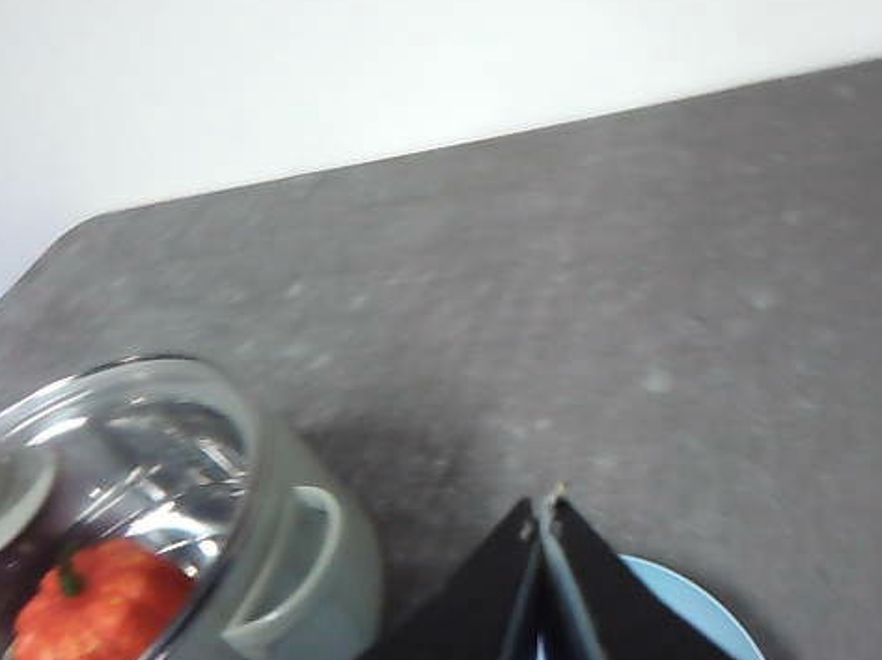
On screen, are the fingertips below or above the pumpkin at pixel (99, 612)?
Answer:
above
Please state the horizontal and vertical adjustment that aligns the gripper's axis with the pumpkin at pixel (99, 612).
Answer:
left 19.9cm, then down 17.3cm
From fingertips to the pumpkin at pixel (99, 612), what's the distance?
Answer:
33.0cm
